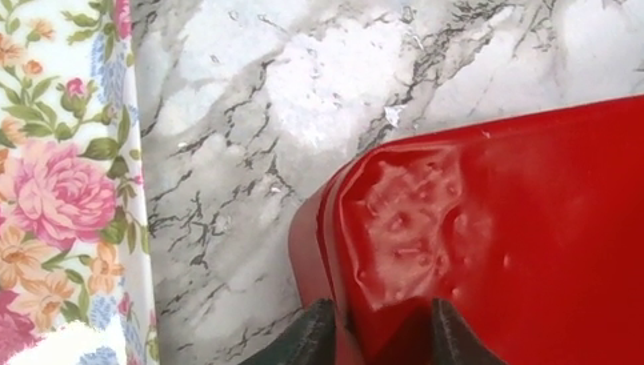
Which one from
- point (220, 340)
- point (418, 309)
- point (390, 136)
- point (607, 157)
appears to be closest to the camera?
point (418, 309)

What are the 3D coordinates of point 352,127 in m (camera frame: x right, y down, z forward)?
(0.013, -0.021, 0.228)

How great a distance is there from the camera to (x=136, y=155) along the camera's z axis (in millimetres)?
192

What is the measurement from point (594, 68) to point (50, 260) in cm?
23.5

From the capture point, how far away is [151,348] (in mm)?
180

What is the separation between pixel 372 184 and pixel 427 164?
0.017 meters

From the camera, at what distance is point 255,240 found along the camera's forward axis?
21.1 cm

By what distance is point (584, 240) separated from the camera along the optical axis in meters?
0.164

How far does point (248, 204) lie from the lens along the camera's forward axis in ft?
0.700

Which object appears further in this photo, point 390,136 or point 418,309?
point 390,136

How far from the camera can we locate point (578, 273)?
0.161 m

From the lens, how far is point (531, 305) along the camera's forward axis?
15.6 centimetres

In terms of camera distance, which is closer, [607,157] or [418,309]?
[418,309]

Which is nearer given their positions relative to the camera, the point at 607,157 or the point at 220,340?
the point at 607,157

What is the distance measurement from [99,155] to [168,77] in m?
0.036

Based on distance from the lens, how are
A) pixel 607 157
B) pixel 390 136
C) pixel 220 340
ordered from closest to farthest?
pixel 607 157, pixel 220 340, pixel 390 136

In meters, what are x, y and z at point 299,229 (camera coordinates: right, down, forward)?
(-0.007, 0.016, 0.194)

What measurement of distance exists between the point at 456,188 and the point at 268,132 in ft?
0.285

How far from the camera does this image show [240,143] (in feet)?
0.713

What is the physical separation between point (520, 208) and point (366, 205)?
46 millimetres

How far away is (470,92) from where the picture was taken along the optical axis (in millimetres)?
242

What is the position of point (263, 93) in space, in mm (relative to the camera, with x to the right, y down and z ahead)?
(-21, -32, 223)

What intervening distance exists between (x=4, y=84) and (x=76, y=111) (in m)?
0.021
